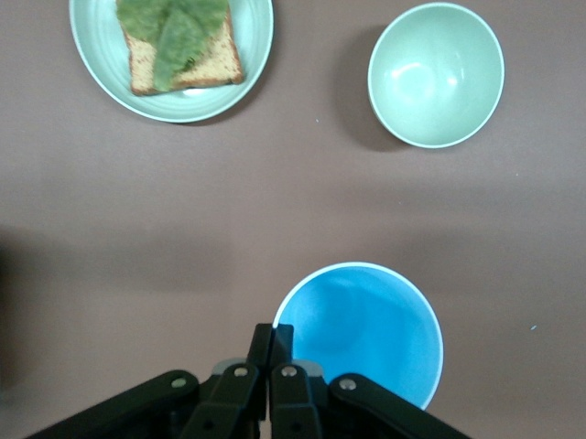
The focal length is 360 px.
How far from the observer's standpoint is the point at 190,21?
13.30 inches

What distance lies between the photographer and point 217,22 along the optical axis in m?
0.353

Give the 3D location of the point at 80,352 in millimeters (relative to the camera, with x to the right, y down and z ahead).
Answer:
(-265, 159, 433)

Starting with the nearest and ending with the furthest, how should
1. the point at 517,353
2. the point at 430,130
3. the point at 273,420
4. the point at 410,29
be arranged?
the point at 273,420, the point at 410,29, the point at 430,130, the point at 517,353

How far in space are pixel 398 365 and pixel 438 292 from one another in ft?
0.958

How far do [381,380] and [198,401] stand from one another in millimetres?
107

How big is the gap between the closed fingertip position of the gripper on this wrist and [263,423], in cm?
28.1

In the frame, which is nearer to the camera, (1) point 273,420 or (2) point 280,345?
(1) point 273,420

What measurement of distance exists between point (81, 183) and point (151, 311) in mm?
169

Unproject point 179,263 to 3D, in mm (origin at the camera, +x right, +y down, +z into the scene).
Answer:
(-138, 48, 419)

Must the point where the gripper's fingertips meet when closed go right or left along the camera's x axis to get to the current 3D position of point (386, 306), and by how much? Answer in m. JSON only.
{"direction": "right", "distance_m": 0.059}

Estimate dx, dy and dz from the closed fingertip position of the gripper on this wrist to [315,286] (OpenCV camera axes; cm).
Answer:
(2.2, -2.3, 5.5)

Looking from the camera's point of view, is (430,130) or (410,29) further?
(430,130)

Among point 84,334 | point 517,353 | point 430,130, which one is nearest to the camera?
point 430,130

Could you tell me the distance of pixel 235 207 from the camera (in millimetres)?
411

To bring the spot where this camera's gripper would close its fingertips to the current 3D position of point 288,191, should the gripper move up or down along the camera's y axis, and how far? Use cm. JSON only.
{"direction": "up", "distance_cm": 9.9}

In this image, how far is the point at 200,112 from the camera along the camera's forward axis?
0.376 meters

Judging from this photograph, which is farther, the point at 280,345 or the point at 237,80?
the point at 237,80

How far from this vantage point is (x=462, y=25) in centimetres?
34.6

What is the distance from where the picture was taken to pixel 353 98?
0.396 metres

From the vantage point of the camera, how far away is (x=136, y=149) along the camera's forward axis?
1.295ft

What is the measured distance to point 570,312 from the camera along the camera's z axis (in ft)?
1.482

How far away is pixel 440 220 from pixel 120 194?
0.375 m

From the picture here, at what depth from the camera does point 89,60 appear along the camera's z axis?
35.6 cm

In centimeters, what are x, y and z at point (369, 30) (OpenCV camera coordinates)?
(8.0, -21.0, 38.4)

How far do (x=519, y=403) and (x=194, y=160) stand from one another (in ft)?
1.720

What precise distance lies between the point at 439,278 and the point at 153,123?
38.2cm
